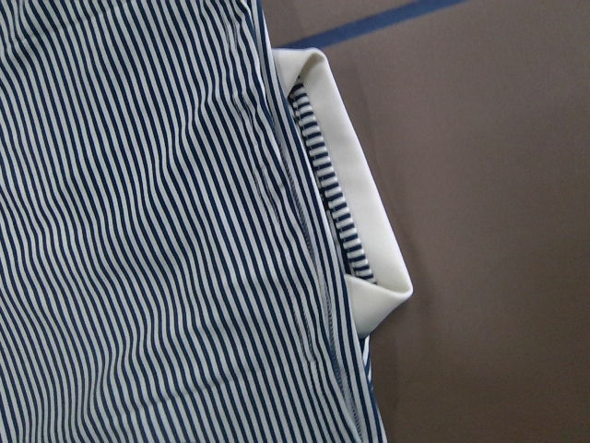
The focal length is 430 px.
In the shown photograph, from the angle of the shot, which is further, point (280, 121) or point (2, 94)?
point (2, 94)

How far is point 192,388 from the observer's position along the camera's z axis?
10.81 inches

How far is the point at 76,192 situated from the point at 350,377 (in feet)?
0.699

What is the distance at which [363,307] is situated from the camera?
0.835 feet

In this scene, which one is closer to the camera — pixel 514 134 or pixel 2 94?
pixel 514 134

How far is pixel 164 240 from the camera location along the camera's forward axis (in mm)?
275

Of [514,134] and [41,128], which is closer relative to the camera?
[514,134]

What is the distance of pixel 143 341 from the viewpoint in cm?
28.0

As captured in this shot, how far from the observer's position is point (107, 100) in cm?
27.9

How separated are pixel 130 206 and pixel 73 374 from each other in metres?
0.121

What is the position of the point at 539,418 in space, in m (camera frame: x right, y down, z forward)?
(0.147, 0.120, 0.257)

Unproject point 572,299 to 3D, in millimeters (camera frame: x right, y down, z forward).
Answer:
(165, 47, 253)

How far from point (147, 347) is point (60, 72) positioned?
19.1cm

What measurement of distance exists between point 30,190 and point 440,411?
0.302 meters

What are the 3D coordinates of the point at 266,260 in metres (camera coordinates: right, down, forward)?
(-0.018, 0.025, 0.267)

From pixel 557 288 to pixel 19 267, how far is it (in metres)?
0.345

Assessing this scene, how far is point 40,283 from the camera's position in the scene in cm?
28.8

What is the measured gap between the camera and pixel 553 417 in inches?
10.07

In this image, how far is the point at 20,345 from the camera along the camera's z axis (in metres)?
0.292

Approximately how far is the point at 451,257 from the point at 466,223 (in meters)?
0.022

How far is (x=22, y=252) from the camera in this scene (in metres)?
0.289
